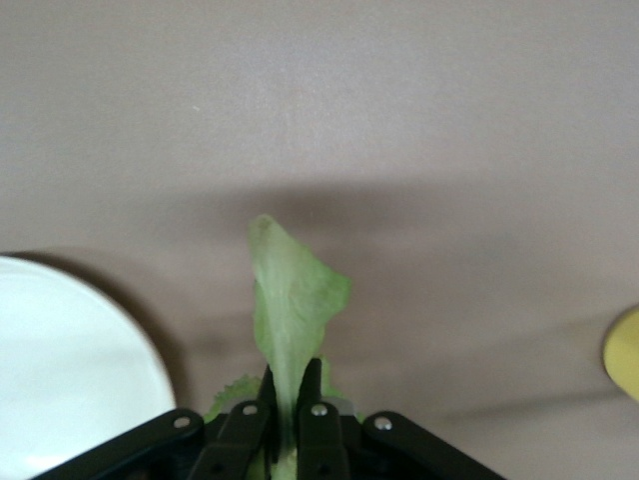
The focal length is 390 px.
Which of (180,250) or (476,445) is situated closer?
(180,250)

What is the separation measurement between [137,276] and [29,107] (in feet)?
0.362

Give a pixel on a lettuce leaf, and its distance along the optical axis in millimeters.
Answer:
[290,311], 129 millimeters

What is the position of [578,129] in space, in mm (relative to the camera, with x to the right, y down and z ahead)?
(146, -64, 217)

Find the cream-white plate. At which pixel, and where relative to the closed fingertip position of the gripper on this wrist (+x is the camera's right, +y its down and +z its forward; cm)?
[70,369], offset (-14.9, 2.2, 8.0)

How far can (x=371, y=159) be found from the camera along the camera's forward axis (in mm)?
220

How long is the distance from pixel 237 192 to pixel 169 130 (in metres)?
0.051

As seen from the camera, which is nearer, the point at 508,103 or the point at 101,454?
the point at 101,454

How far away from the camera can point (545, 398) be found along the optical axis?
0.255 m

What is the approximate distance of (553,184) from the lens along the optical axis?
8.82 inches

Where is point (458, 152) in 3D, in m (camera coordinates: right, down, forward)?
(0.078, -0.051, 0.220)

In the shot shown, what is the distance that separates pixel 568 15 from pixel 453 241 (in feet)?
0.440

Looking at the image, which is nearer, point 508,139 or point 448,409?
point 508,139

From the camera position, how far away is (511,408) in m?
0.256

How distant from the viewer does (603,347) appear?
246 mm

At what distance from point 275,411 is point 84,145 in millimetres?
186

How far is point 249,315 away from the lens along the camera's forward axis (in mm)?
240

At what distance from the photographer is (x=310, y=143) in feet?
0.715

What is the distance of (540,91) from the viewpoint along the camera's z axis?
8.37 inches
